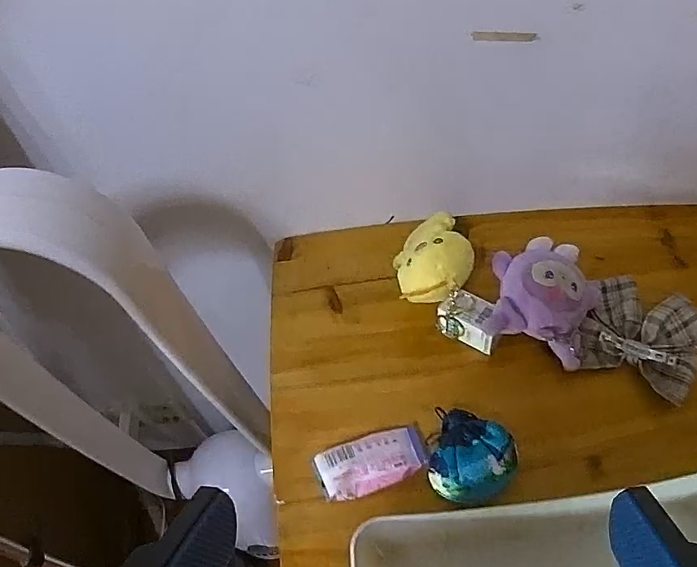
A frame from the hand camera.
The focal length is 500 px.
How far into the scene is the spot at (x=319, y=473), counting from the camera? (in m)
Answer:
0.385 m
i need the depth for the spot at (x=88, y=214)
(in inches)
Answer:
11.2 in
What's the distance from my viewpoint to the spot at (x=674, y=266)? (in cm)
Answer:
48.9 cm
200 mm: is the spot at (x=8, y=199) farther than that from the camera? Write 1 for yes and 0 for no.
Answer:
1
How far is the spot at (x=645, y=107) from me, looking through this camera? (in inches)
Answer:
17.6 in
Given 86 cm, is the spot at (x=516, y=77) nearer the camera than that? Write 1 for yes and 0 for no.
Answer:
1
